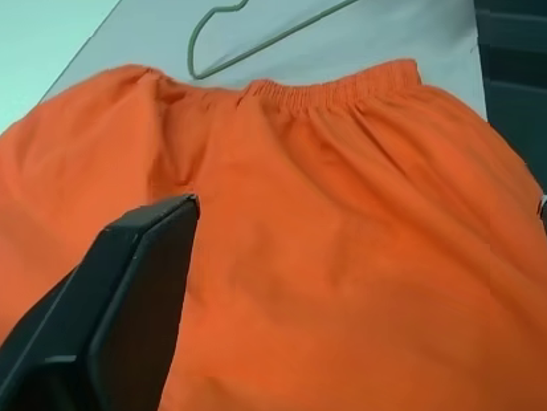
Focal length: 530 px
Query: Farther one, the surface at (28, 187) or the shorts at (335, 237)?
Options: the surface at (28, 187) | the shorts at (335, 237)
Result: the surface at (28, 187)
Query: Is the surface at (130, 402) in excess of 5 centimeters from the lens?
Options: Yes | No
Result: Yes
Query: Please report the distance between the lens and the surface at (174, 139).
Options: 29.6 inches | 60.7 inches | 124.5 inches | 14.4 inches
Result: 14.4 inches
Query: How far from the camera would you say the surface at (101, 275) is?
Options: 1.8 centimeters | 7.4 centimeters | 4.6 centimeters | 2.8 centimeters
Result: 7.4 centimeters
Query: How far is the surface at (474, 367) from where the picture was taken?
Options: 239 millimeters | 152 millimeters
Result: 239 millimeters
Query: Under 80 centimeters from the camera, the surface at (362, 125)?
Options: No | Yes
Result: Yes
